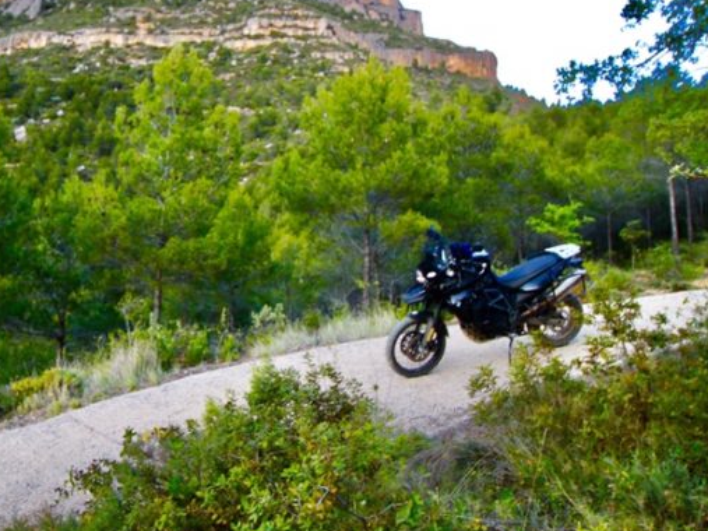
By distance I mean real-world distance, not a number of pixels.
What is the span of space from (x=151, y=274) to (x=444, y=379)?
9816 millimetres

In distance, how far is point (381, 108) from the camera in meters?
15.4

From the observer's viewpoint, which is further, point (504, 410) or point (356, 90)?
point (356, 90)

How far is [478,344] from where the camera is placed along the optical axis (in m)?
7.23

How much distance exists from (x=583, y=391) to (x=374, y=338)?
14.0ft

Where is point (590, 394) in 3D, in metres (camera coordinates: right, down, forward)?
(1.34, 0.75, 4.16)

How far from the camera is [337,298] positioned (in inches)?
678

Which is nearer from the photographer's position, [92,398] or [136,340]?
[92,398]

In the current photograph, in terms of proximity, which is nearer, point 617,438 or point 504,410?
point 617,438

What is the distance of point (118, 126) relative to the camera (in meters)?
14.3

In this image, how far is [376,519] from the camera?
8.80ft

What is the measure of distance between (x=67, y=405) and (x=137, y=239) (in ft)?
27.6

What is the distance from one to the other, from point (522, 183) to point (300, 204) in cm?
1098

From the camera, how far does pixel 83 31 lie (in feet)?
203

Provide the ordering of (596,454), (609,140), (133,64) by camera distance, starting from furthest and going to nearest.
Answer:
(133,64) → (609,140) → (596,454)

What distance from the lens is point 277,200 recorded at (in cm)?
1631

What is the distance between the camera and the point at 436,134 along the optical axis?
57.7 feet

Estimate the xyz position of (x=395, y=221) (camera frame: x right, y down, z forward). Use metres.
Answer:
(0.86, -1.05, 15.07)

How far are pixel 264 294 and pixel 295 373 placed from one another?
13.5 meters

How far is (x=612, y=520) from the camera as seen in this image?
258 cm

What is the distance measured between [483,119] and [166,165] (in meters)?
11.8

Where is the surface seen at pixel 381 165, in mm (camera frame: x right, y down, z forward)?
(548, -2308, 14703)

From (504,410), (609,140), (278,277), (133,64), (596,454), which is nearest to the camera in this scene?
(596,454)
